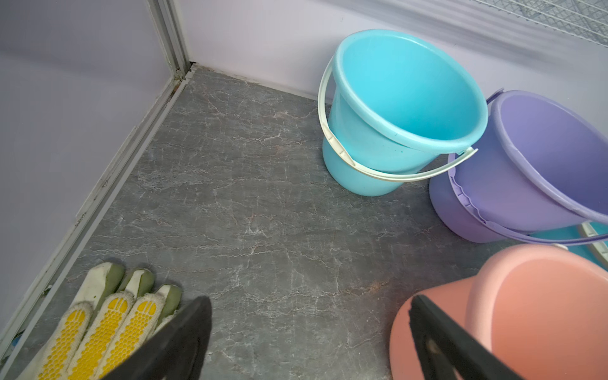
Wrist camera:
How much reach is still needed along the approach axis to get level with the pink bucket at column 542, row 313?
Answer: about 8.1 centimetres
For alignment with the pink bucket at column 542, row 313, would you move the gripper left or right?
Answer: right
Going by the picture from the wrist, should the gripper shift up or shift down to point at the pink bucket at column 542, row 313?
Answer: down
